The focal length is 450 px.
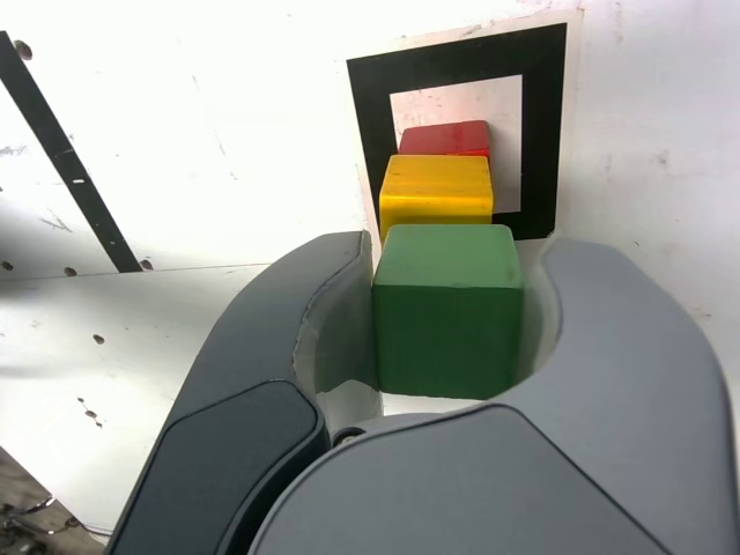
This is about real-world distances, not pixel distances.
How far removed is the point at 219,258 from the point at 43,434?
1.143 ft

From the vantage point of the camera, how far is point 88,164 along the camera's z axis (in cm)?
26.7

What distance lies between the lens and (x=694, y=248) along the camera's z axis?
24.2 centimetres

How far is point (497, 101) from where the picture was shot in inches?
8.38

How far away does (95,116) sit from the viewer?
0.814ft

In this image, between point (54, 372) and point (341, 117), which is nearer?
point (341, 117)

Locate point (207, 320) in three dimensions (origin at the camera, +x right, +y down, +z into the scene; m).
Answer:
(-0.116, 0.031, 0.331)

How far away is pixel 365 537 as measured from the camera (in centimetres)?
5.0

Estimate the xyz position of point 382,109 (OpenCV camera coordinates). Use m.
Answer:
(0.008, -0.084, 0.223)

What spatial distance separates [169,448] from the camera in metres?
0.067

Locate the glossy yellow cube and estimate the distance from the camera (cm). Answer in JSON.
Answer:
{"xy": [436, 185], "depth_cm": 16.1}

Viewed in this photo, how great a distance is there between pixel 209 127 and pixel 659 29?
215 millimetres

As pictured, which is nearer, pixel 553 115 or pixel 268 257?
pixel 553 115

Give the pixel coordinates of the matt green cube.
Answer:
(446, 341)

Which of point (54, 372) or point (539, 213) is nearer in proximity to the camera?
point (539, 213)

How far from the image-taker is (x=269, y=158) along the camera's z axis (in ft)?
0.813

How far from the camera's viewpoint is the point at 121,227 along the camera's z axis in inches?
11.44

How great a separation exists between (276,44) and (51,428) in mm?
458

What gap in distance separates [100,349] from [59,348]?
0.129ft
